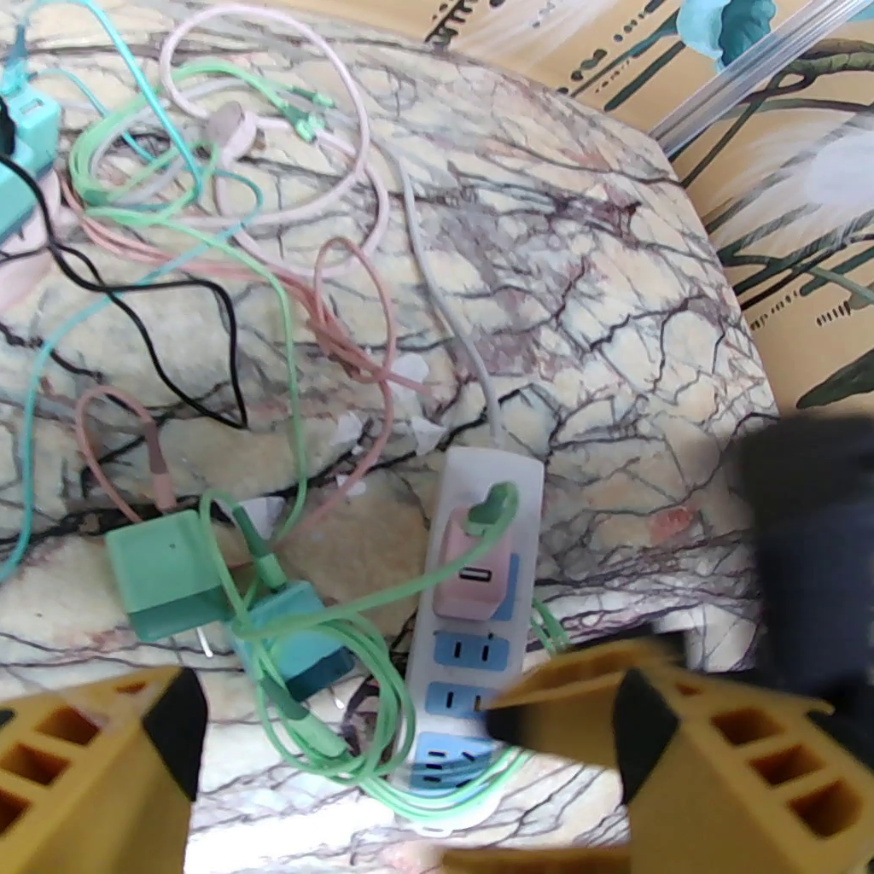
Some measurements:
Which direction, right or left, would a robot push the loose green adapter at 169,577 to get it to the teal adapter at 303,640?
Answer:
Right
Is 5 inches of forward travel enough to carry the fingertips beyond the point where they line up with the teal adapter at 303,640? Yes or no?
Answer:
Yes
